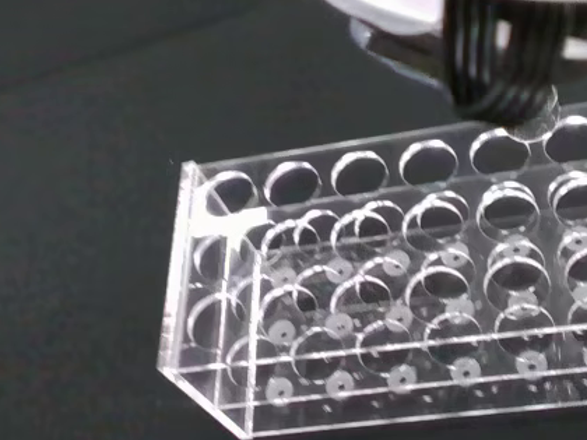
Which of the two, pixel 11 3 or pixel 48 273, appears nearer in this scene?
pixel 48 273

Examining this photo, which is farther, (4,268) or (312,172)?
(4,268)

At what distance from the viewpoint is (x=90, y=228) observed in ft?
1.324

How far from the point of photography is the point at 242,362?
32.0cm

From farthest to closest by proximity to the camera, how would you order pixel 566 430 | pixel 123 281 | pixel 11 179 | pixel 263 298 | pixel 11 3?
pixel 11 3, pixel 11 179, pixel 123 281, pixel 263 298, pixel 566 430

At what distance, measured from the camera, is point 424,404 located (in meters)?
0.313

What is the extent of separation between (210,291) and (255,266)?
0.052 m

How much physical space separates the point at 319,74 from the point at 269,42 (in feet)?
0.124

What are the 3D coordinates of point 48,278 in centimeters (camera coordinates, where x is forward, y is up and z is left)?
(39.5, -2.6, 11.0)

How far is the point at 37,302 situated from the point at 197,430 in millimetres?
104

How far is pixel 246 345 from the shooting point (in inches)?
13.37

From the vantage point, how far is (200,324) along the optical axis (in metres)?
0.310

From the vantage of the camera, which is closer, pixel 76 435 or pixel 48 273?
pixel 76 435

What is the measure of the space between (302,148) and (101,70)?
0.131 metres

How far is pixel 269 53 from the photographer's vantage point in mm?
429

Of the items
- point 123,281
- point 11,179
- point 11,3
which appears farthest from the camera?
point 11,3

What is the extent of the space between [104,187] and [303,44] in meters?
0.120

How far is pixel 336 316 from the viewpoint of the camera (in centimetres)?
33.7

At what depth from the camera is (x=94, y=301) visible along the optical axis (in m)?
0.381

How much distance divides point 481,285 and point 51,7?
30.5 centimetres

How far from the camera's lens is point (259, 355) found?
0.338 m

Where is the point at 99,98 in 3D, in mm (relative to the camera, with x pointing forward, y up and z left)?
(446, 62, 99)

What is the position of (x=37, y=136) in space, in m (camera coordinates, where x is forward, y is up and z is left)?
(0.445, 0.043, 0.130)
